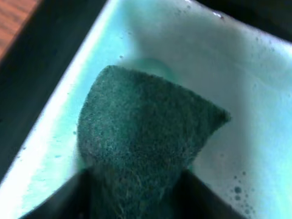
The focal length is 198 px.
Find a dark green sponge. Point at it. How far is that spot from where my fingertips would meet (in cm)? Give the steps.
Where the fingertips would meet: pixel (133, 179), depth ~ 9.5 cm
Dark green sponge: pixel (139, 128), depth ~ 8.9 cm
Ahead = object depth - fingertip depth = 8.9 - 9.5 = -0.6 cm
Right of the fingertips ~ 0.3 cm
Down from the fingertips ~ -2.6 cm
Total distance = sqrt(ahead**2 + right**2 + down**2) = sqrt((-0.6)**2 + 0.3**2 + (-2.6)**2) = 2.7 cm
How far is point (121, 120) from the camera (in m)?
0.092
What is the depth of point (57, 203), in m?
0.061
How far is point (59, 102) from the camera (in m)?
0.110
